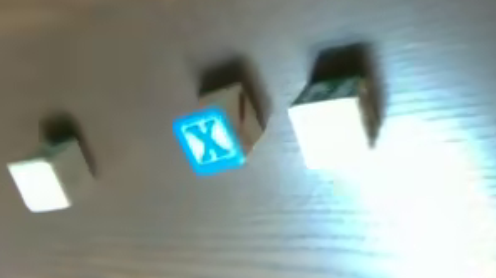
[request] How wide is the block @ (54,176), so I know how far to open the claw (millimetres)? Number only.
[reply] 44
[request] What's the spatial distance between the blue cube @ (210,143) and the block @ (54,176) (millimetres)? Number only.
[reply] 112
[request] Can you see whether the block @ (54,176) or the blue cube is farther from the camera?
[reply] block
